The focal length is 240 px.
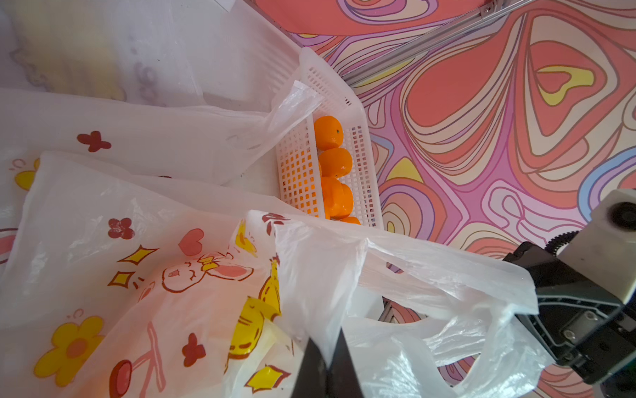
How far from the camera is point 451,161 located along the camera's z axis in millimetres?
684

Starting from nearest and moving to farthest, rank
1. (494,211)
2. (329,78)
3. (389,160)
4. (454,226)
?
(329,78) < (494,211) < (454,226) < (389,160)

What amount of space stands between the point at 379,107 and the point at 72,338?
0.819 m

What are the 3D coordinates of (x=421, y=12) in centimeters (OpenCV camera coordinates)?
(26.6, -44.8, 60.5)

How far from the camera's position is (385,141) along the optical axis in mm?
784

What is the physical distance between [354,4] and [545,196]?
63.5 centimetres

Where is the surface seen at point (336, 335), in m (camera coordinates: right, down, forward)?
(0.006, 0.043, 0.080)

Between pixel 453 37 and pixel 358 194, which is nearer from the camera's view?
pixel 358 194

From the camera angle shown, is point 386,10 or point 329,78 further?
point 386,10

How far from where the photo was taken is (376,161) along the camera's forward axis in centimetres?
80.5

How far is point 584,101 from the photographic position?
21.21 inches

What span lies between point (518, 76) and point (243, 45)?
671 mm

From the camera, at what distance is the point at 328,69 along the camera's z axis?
42.9 centimetres

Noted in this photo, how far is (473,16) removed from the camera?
2.056 feet

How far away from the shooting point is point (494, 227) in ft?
2.084

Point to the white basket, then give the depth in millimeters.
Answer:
[302,175], 359 millimeters

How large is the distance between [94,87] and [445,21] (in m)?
0.791

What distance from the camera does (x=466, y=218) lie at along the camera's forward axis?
66.9 cm
